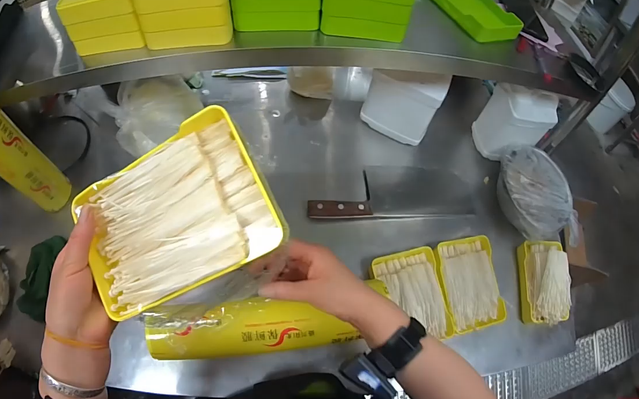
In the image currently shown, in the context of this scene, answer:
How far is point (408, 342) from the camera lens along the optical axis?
0.35m

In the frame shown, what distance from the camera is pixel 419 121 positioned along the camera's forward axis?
66.3 centimetres

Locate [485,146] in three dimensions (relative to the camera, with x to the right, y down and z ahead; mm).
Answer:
(366, -117, 714)

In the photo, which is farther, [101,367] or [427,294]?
[427,294]

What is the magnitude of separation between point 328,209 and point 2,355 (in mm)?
683

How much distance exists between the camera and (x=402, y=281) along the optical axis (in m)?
0.58

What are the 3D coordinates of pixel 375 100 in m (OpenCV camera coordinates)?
(0.113, -0.192, 0.676)

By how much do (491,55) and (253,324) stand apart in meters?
0.57

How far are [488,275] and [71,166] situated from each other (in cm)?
92.2

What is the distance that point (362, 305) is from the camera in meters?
0.37

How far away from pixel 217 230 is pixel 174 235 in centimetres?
3.9

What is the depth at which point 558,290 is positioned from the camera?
1.849 feet

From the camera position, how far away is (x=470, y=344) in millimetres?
582

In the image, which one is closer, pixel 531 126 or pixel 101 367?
pixel 101 367

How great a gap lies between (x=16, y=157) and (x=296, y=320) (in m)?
0.54

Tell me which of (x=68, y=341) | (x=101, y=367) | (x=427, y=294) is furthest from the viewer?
(x=427, y=294)

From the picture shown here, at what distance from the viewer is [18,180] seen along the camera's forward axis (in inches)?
18.36

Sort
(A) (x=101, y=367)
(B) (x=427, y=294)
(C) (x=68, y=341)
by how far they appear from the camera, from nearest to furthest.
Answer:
(C) (x=68, y=341) < (A) (x=101, y=367) < (B) (x=427, y=294)

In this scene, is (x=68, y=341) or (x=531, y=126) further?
(x=531, y=126)

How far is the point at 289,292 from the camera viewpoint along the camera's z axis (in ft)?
1.21

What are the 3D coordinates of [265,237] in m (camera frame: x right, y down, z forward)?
(-0.039, 0.028, 0.256)

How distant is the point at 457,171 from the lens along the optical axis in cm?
73.7

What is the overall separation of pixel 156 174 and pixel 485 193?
2.212ft
